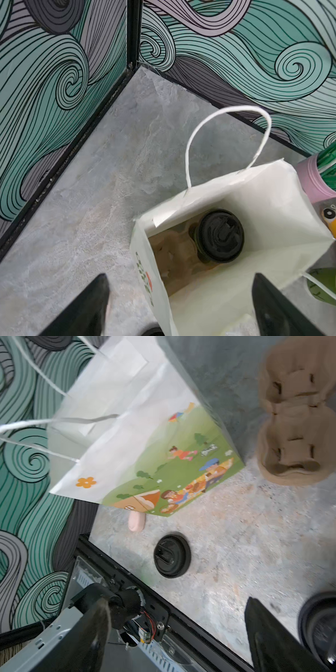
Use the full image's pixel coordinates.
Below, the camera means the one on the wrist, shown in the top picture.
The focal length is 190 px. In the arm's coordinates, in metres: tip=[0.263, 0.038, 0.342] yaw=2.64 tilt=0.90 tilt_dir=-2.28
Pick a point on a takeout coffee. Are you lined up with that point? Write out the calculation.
Takeout coffee: pixel (219, 237)
Going straight down, the gripper lands at: (154, 272)
Gap right in the picture: about 0.130 m
Gap up in the picture: about 0.044 m
Picture right, in the arm's axes = (cos(yaw), sin(yaw)) = (cos(2.64), sin(2.64)) = (-0.877, 0.481)
Picture up, in the arm's axes = (-sin(yaw), cos(yaw)) = (-0.481, -0.877)
Move = gap right * picture right + gap up * picture up = 0.130 * (-0.877, 0.481) + 0.044 * (-0.481, -0.877) = (-0.135, 0.024) m
Target = tip + move = (0.263, 0.038) + (-0.135, 0.024) = (0.128, 0.062) m
Length of the move = sqrt((-0.135)^2 + 0.024^2) = 0.137 m
Lined up (within 0.02 m)? 0.137 >= 0.02, so no
